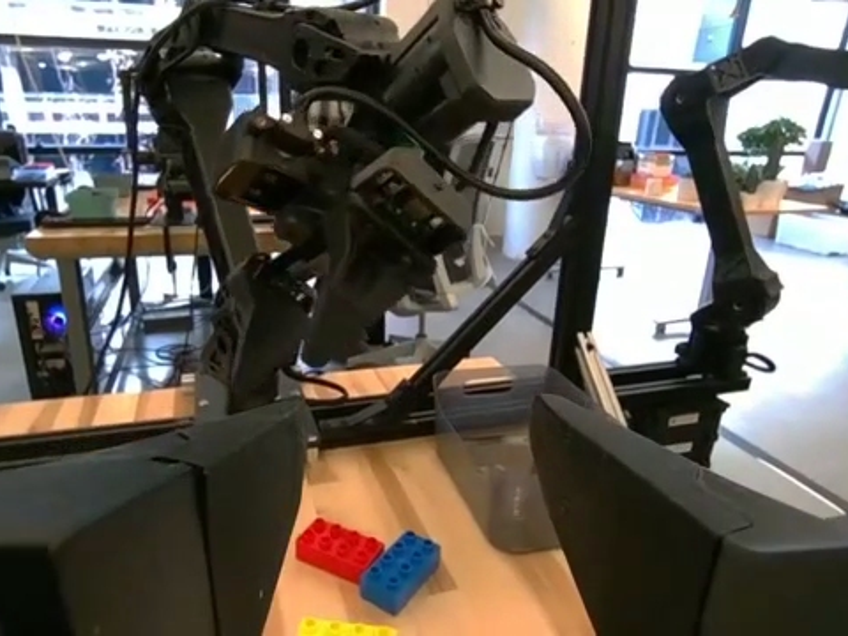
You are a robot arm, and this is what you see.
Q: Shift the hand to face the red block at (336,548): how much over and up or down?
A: Move 3.3 cm left and 26.1 cm down.
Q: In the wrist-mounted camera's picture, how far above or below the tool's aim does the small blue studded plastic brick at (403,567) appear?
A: Go 26.2 cm down.
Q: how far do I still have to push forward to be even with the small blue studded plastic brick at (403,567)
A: Still 24.2 cm.
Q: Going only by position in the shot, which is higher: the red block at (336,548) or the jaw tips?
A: In the shot, the jaw tips appear higher than the red block at (336,548).
